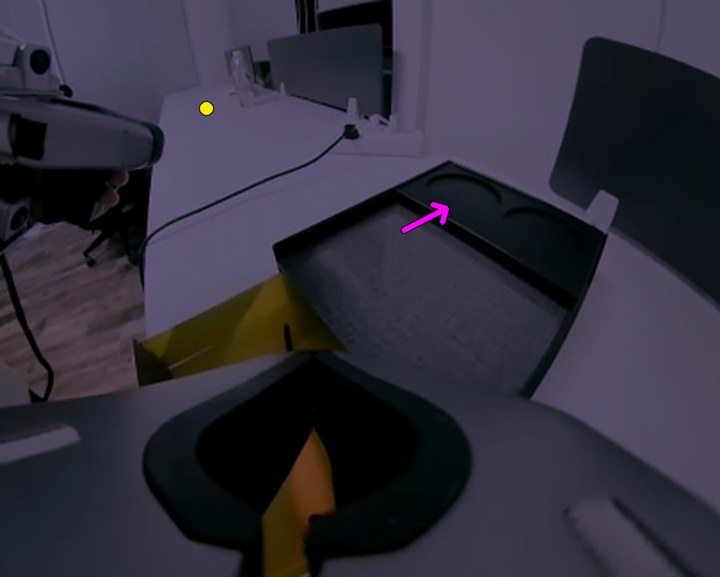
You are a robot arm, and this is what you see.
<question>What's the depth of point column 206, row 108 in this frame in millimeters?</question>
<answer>927 millimeters</answer>
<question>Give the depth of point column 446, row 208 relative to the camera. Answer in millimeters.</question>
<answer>253 millimeters</answer>
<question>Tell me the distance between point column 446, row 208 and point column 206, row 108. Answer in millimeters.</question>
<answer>1283 millimeters</answer>
